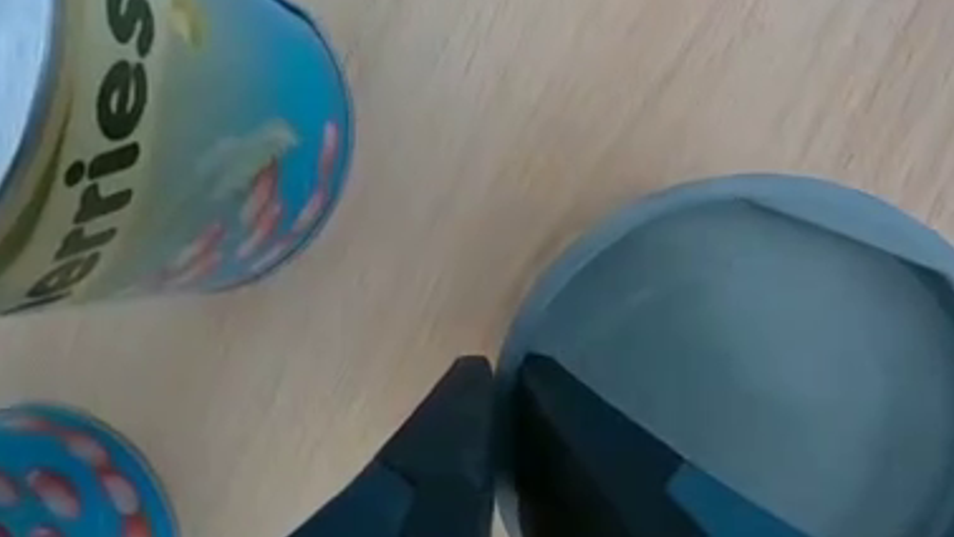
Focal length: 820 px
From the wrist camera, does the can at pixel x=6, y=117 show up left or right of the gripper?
The answer is left.
